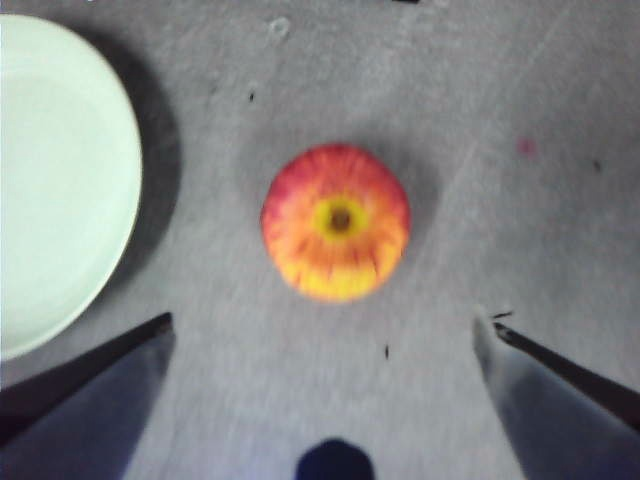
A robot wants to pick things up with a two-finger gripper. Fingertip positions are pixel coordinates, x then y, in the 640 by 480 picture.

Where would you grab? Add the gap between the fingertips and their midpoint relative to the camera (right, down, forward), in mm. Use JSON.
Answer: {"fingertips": [[262, 274], [416, 181]], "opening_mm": 90, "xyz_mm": [6, -5, 225]}

